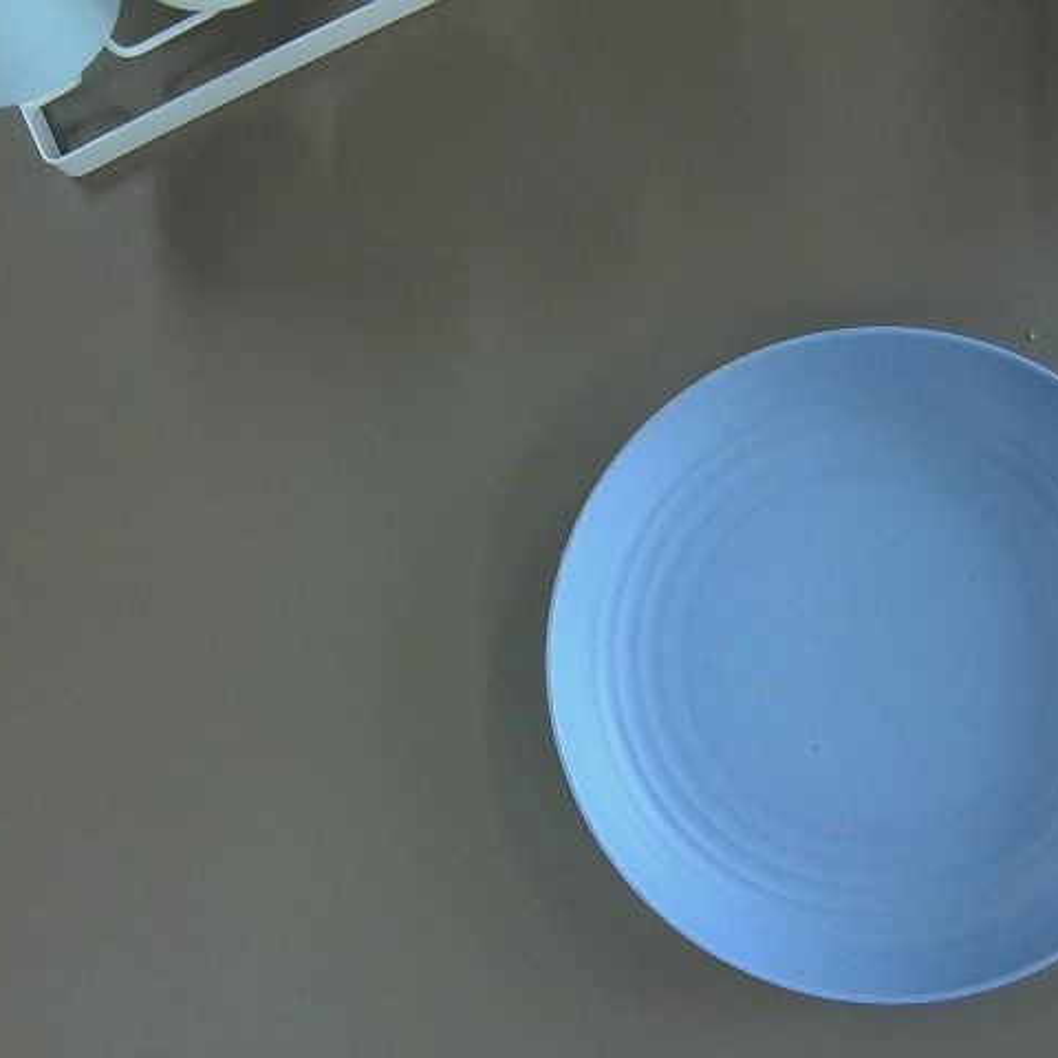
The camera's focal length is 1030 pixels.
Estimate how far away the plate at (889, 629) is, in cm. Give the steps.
Actual size ≈ 22.8 cm
Edge pixels: (886, 329), (886, 1001)
Size in the image = 1001 - 329 = 672 px
Depth = focal length · actual size / size in the image = 1030 · 22.8 / 672 = 34.9 cm
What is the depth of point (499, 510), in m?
0.379
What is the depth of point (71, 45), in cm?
30.2
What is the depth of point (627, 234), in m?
0.381
